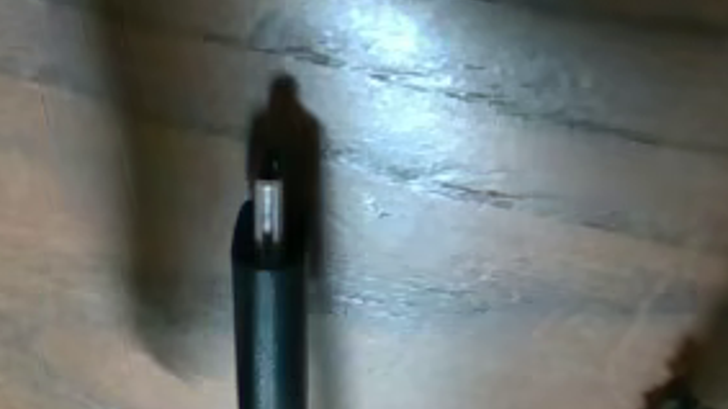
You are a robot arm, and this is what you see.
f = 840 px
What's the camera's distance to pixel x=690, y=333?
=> 8.5 centimetres.
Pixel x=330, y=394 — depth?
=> 10.3 centimetres.
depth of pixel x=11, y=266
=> 9.3 centimetres.
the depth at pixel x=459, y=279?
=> 8.4 centimetres.
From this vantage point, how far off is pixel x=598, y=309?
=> 8.5 centimetres.
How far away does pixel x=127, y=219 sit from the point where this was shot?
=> 8.4 centimetres.
